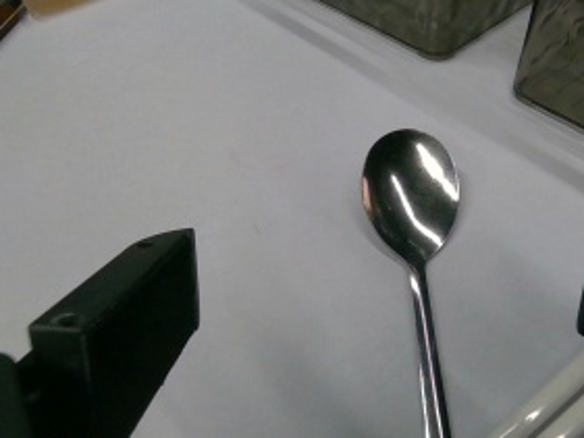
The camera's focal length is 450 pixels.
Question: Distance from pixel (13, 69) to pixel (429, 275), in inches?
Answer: 10.1 in.

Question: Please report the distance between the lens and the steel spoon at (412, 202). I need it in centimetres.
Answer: 15.8 cm.

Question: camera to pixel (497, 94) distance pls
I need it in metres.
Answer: 0.201 m.

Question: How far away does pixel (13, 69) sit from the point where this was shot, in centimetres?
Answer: 27.1 cm.

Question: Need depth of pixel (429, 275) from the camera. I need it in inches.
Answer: 5.9 in.

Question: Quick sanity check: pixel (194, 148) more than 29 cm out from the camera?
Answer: No.

